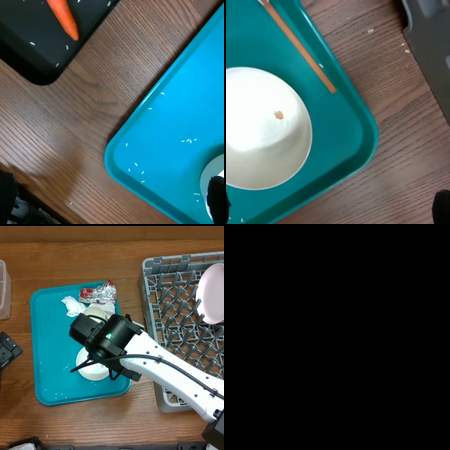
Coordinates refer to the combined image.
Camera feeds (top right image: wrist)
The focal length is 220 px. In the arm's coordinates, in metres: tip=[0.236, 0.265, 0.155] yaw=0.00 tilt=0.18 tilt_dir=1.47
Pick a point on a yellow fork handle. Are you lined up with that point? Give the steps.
Yellow fork handle: pixel (298, 46)
Going straight down, the gripper lands at: (328, 117)
Gap right in the picture ≈ -0.031 m
Gap up in the picture ≈ 0.075 m
Picture right, in the arm's axes = (cos(yaw), sin(yaw)) = (cos(0.00), sin(0.00)) = (1.000, 0.000)
Picture up, in the arm's axes = (-sin(yaw), cos(yaw)) = (0.000, 1.000)
Move = gap right × picture right + gap up × picture up = -0.031 × (1.000, 0.000) + 0.075 × (0.000, 1.000) = (-0.031, 0.075) m
New position = tip + move = (0.236, 0.265) + (-0.031, 0.075) = (0.205, 0.340) m
Distance to move = √((-0.031)² + 0.075²) = 0.081 m
Lined up (within 0.02 m)? 0.081 ≥ 0.02, so no
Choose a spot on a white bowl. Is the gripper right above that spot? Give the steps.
White bowl: pixel (248, 128)
Going straight down, the gripper lands at: (328, 117)
Gap right in the picture ≈ -0.092 m
Gap up in the picture ≈ -0.013 m
Picture right, in the arm's axes = (cos(yaw), sin(yaw)) = (cos(0.00), sin(0.00)) = (1.000, 0.000)
Picture up, in the arm's axes = (-sin(yaw), cos(yaw)) = (0.000, 1.000)
Move = gap right × picture right + gap up × picture up = -0.092 × (1.000, 0.000) + (-0.013) × (0.000, 1.000) = (-0.092, -0.013) m
New position = tip + move = (0.236, 0.265) + (-0.092, -0.013) = (0.144, 0.252) m
Distance to move = √((-0.092)² + (-0.013)²) = 0.093 m
Lined up (within 0.02 m)? 0.093 ≥ 0.02, so no
